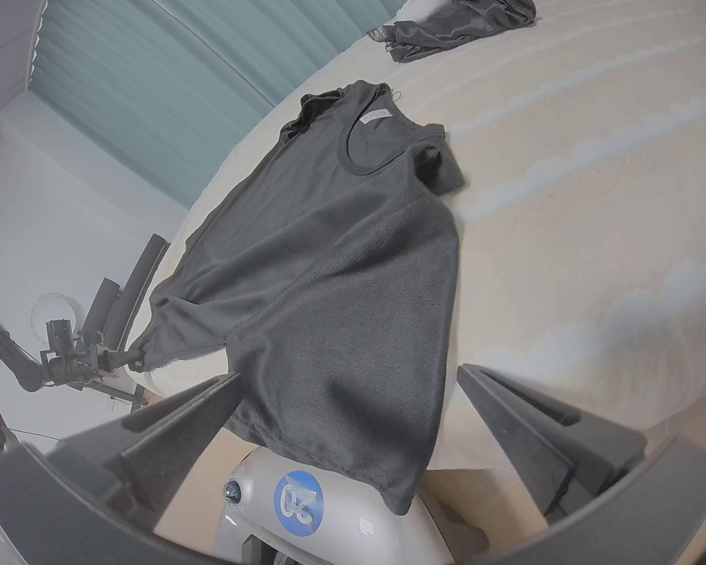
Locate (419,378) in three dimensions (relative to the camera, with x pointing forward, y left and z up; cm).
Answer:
(9.5, -2.8, -4.1)

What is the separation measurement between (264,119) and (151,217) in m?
1.773

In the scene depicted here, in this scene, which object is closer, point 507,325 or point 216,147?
point 507,325

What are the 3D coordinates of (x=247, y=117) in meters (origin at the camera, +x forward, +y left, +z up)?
(1.410, 0.794, 1.225)

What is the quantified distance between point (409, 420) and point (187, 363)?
10.78 inches

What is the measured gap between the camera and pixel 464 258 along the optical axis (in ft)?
0.349

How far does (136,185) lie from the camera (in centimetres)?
167.3

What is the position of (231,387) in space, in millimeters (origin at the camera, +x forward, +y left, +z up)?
(86, 49, -44)

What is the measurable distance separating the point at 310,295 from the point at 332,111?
1.056ft

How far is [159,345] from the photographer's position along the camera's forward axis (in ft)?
1.084

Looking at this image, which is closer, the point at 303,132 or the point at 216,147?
the point at 303,132

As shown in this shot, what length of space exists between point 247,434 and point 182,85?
2141 millimetres

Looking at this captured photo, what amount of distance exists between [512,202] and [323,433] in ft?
0.487

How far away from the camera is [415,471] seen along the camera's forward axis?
3.36 inches

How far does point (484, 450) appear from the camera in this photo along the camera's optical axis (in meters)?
0.078

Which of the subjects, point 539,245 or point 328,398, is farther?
point 328,398

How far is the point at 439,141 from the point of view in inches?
5.70

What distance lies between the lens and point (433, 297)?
0.104m

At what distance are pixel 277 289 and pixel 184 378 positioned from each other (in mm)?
193

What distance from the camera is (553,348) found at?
0.233 ft

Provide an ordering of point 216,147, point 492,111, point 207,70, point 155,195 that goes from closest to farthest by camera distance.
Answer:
point 492,111
point 207,70
point 216,147
point 155,195

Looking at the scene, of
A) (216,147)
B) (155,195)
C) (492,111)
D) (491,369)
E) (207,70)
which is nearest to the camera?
(491,369)

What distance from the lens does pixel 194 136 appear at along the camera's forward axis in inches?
58.15
